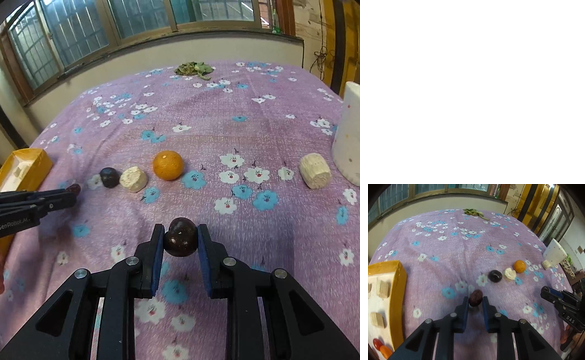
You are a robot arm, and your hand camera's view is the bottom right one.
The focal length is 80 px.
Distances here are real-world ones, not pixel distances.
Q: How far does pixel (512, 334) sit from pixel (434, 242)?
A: 28 centimeters
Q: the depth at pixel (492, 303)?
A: 14 centimeters
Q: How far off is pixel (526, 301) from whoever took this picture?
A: 15 centimeters
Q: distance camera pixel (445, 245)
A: 19 centimeters
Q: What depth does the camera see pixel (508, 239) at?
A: 26 centimeters
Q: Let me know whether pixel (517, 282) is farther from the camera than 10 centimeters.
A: Yes
